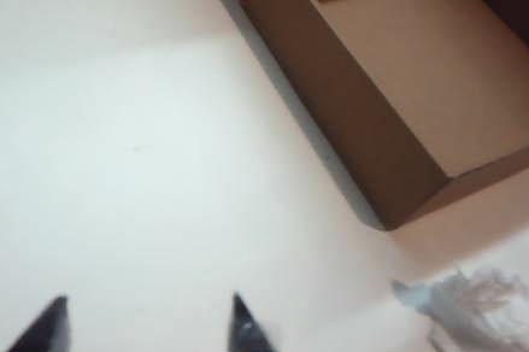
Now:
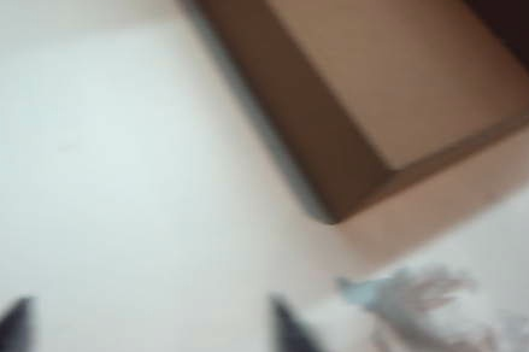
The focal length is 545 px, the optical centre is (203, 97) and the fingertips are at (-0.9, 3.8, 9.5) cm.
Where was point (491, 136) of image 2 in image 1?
out of view
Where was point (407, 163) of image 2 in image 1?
[461, 171]
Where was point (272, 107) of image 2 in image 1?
[325, 119]
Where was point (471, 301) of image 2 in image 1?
[523, 305]
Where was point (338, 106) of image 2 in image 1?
[392, 116]
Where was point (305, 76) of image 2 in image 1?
[359, 88]
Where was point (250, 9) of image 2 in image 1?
[303, 26]
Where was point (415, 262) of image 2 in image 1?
[465, 269]
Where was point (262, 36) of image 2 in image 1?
[316, 51]
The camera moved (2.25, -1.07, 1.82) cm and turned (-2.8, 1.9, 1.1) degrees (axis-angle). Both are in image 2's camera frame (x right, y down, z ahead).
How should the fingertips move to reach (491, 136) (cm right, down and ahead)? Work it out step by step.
In image 1: out of view, so can't triangulate
Depth ~ 29.8 cm
Right of the camera ~ 15.6 cm
Down from the camera ~ 2.1 cm
From the fingertips = (right, down, depth) - fingertips = (15.6, 2.1, 29.8) - (-0.9, 3.8, 9.5) = (16.5, -1.7, 20.3) cm
Between the fingers? no
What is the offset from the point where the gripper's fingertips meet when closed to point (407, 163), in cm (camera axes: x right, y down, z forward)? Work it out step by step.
In image 1: (461, 171)
Lens distortion: small
Without the rotation = (461, 171) rotated by (2.8, -1.9, -1.1) degrees = (439, 138)
Parallax in x = 439 - 407 = 32 px
Pixels from centre = 439 - 203 = 236 px
Depth = (focal length * move right - pixels from centre * move ahead) / parallax = (545 * 2.25 - 236 * 1.82) / 32 = (1226.25 - 429.52) / 32 = 796.73 / 32 = 24.9 cm
Right of the camera = (x - centre x) * depth / focal length = (407 - 203) * 24.9 / 545 = 9.3 cm
Down from the camera = (y - centre y) * depth / focal length = (163 - 97) * 24.9 / 545 = 3.0 cm
From the fingertips = (right, down, depth) - fingertips = (9.3, 3.0, 24.9) - (-0.9, 3.8, 9.5) = (10.2, -0.8, 15.4) cm
Between the fingers? no
